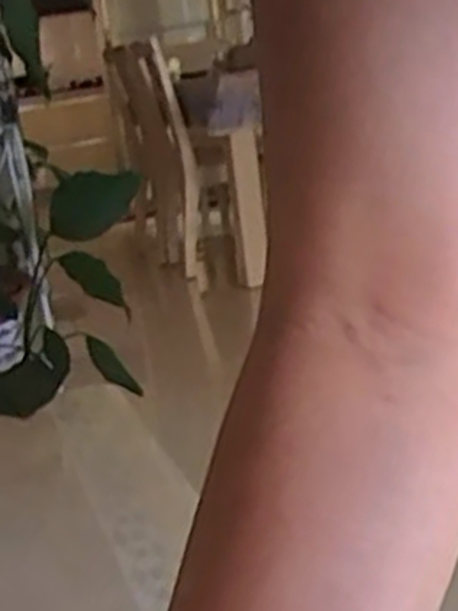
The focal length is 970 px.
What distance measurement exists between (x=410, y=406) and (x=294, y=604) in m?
0.069

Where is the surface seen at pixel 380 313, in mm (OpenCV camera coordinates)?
(46, 3, 298)

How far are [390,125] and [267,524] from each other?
115 millimetres

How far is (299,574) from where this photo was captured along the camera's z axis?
0.256m

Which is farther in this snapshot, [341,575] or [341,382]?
[341,382]

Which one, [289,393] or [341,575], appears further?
[289,393]

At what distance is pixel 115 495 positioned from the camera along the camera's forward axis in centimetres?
78.1

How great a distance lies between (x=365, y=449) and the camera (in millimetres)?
277

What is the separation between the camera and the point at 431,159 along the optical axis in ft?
0.912

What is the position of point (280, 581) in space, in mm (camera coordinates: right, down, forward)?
(13, 73, 254)

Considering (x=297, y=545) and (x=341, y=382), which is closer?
(x=297, y=545)

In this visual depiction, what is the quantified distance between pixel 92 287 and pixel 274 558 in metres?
0.935

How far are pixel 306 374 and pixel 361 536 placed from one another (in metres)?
0.051

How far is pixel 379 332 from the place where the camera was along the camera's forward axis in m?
0.297

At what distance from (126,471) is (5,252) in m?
0.700

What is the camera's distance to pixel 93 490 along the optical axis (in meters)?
0.797

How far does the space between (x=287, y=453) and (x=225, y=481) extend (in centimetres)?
2.3

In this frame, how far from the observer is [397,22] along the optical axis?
0.264m

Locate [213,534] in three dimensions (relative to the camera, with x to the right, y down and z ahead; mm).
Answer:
(-4, 65, 274)

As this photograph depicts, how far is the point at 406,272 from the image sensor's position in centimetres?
29.3

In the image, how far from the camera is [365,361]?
0.962 ft
